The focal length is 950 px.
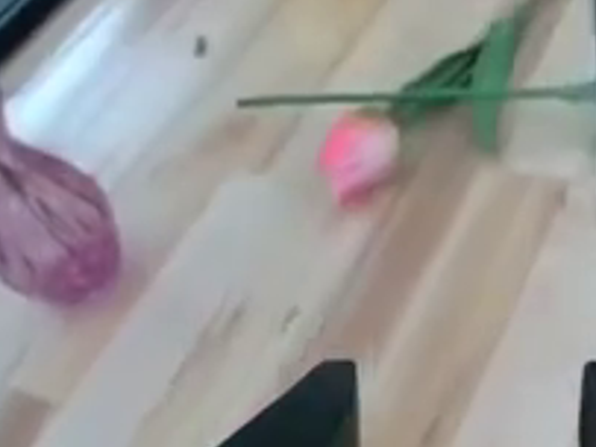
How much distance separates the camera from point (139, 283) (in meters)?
0.466

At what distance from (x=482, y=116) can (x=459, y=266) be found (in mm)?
92

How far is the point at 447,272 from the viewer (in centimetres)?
41.2

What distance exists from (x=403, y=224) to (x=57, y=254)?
0.156 m

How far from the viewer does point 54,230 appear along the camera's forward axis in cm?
43.3

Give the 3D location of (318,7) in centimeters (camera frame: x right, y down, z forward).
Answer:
(1.4, -13.1, 58.4)

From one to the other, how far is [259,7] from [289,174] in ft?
0.533

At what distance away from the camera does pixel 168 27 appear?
2.033ft

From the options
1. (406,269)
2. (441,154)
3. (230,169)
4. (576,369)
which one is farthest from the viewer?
(230,169)

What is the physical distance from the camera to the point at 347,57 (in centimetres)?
54.0

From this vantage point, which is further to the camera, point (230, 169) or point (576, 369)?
point (230, 169)

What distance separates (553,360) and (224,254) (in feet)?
0.562

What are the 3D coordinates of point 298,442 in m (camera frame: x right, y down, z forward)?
(0.000, 0.019, 0.083)

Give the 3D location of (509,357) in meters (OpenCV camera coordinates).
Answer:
(0.085, 0.053, 0.372)

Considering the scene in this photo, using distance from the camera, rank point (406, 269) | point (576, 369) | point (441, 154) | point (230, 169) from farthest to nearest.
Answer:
point (230, 169), point (441, 154), point (406, 269), point (576, 369)

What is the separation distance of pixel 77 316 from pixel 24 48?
26.2 cm

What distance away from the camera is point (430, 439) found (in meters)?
0.358

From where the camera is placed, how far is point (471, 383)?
36.9 centimetres

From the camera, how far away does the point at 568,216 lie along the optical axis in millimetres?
411

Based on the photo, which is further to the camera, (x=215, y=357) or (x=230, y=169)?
(x=230, y=169)

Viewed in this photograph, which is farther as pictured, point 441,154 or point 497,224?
point 441,154

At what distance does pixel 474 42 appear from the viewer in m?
0.516

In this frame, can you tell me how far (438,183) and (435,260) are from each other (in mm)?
47
